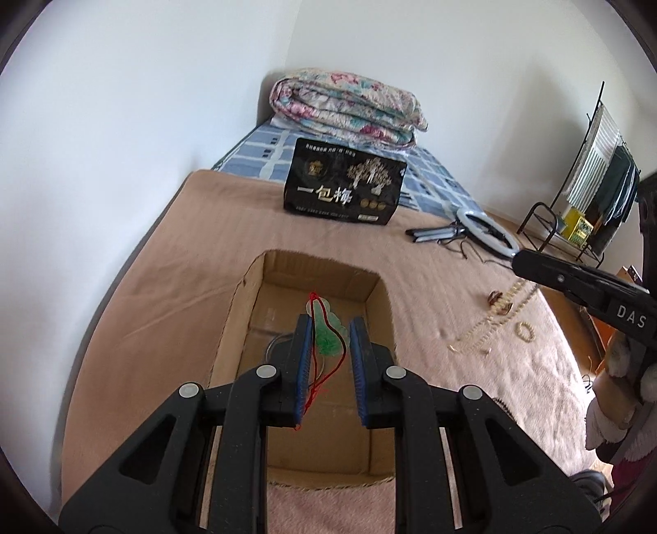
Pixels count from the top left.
Q: With point (157,373) as zero, what's the depth of point (422,333)?
A: 14.2 cm
Q: From where the camera is, is point (253,156) the more distant one compared to point (514,152)? Return a boolean.
A: false
Q: Which is nearer to the camera, would you say: point (472,296) or point (379,360)?
A: point (379,360)
Q: Tell me the distance from the viewpoint to point (442,136).
A: 148.9 cm
Q: How far do you reckon point (422,333) is from point (253,156)?
A: 68.3 cm
Q: What's the as-the-crow-flies distance from point (472,296) to point (514,152)?
A: 183.8 cm
Q: Tell me the distance between point (442,136) and point (157,373).
A: 188.4 cm
